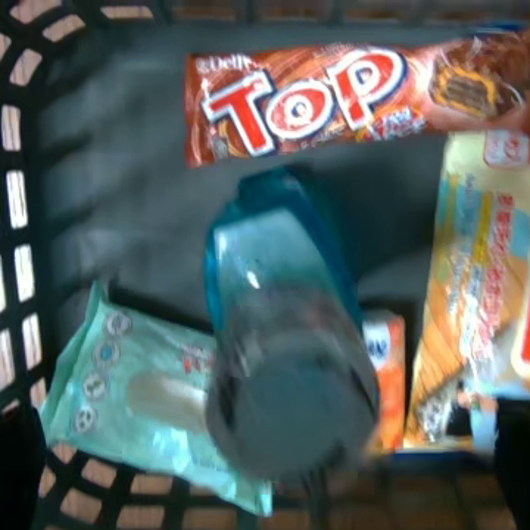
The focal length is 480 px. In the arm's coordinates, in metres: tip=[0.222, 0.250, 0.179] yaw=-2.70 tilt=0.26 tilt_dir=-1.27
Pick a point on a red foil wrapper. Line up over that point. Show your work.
Red foil wrapper: at (298, 97)
Spot straight below the gripper: (262, 434)
Offset right in the image ~ 0.020 m
Offset up in the image ~ 0.085 m
Image right, in the arm's axes = (cos(yaw), sin(yaw)) = (cos(-2.70), sin(-2.70)) = (-0.904, -0.427)
Image up, in the arm's axes = (-sin(yaw), cos(yaw)) = (0.427, -0.904)
Move = offset right * image right + offset up * image up = 0.020 * (-0.904, -0.427) + 0.085 * (0.427, -0.904) = (0.018, -0.085) m
Target = tip + move = (0.222, 0.250) + (0.018, -0.085) = (0.240, 0.165) m
Distance to move = sqrt(0.018**2 + (-0.085)**2) = 0.087 m
Already lined up (within 0.02 m)? 0.087 >= 0.02, so no
